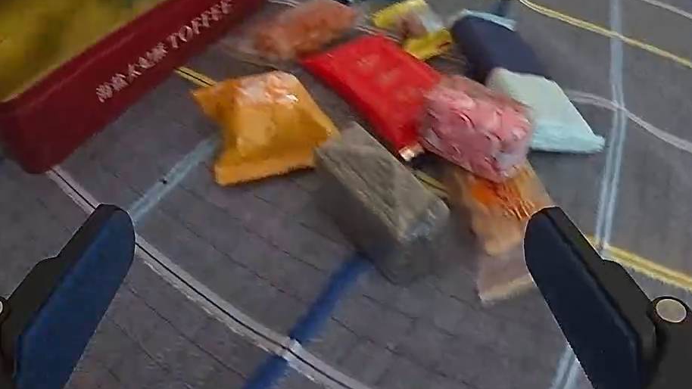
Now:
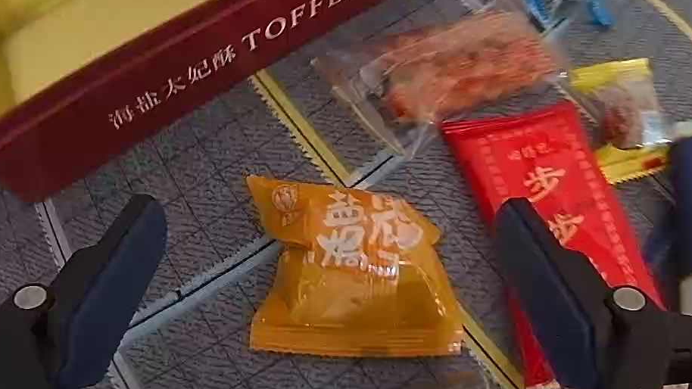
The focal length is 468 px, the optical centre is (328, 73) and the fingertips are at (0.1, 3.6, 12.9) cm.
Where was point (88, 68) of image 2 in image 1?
[87, 53]
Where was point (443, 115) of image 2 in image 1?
[296, 49]
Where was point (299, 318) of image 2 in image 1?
[243, 152]
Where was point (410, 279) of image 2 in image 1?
[302, 107]
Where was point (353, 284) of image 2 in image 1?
[267, 115]
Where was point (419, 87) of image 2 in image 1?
[278, 37]
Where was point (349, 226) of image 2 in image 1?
[255, 82]
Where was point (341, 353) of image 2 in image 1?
[276, 173]
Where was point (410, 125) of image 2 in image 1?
[278, 58]
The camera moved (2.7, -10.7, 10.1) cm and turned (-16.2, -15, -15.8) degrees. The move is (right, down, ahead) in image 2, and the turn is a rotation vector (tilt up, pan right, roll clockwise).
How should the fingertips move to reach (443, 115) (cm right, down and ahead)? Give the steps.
Same point in image 1: (296, 49)
Lens distortion: small
Corrected for the turn = (296, 49) rotated by (16.2, 15, 15.8) degrees = (449, -81)
Parallax in y = -81 − 115 = -196 px
Pixels from centre = -81 − 73 = -154 px
Depth = (focal length × move down − pixels from centre × move ahead) ÷ parallax = (468 × (-10.7) − (-154) × 10.1) ÷ (-196) = (-5007.6 − (-1555.4)) ÷ (-196) = -3452.2 ÷ (-196) = 17.6 cm
Right of the camera = (x − centre x) × depth ÷ focal length = (443 − 328) × 17.6 ÷ 468 = 4.3 cm
Down from the camera = (y − centre y) × depth ÷ focal length = (115 − 73) × 17.6 ÷ 468 = 1.6 cm
Offset = (right, down, depth) − fingertips = (4.3, 1.6, 17.6) − (0.1, 3.6, 12.9) = (4.2, -2.0, 4.7) cm
Between the fingers? no
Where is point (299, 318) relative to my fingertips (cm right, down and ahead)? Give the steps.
Same point in image 1: (243, 152)
Lens distortion: too large to triangulate
Depth ≈ 12.9 cm
Right of the camera ≈ -0.9 cm
Down from the camera ≈ 7.5 cm
Offset = (right, down, depth) − fingertips = (-0.9, 7.5, 12.9) − (0.1, 3.6, 12.9) = (-1.0, 3.9, 0.0) cm
Between the fingers? no
